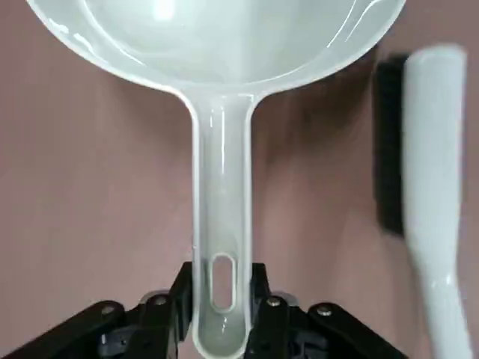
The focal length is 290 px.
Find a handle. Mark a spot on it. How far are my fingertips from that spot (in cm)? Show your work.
Where the fingertips would meet: at (225, 277), depth ≈ 15.6 cm
Handle: at (435, 78), depth ≈ 18.5 cm
Ahead = object depth − fingertip depth = 18.5 − 15.6 = 2.9 cm
Right of the fingertips ≈ 13.3 cm
Down from the fingertips ≈ -11.8 cm
Straight-line distance = √(ahead² + right² + down²) = √(2.9² + 13.3² + (-11.8)²) = 18.0 cm
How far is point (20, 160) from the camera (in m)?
0.24
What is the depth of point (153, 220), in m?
0.25
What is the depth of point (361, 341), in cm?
8.6
